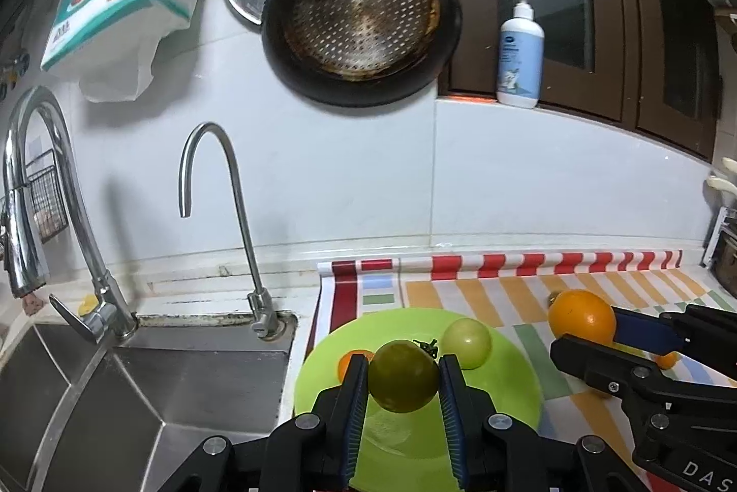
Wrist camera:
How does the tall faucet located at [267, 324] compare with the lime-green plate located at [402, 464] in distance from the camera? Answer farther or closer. Farther.
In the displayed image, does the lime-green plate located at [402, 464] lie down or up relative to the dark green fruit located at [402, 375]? Down.
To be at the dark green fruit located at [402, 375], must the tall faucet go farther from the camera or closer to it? Closer.
